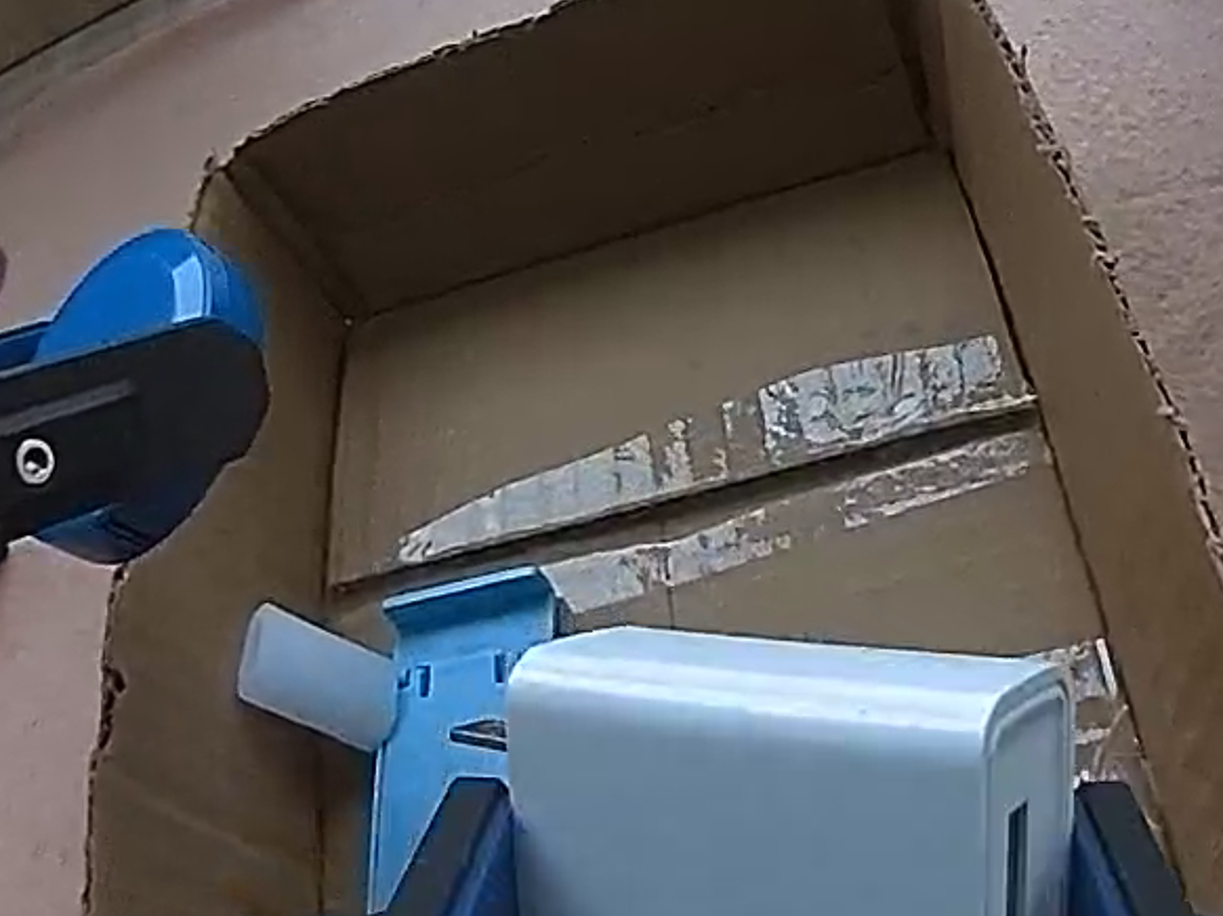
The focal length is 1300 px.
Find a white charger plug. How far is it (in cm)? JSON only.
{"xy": [772, 843], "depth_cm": 9.9}
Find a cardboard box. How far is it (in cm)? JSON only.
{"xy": [713, 295], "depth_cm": 28.1}
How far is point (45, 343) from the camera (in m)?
0.16
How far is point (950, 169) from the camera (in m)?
0.28
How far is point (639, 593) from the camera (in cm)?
24.7
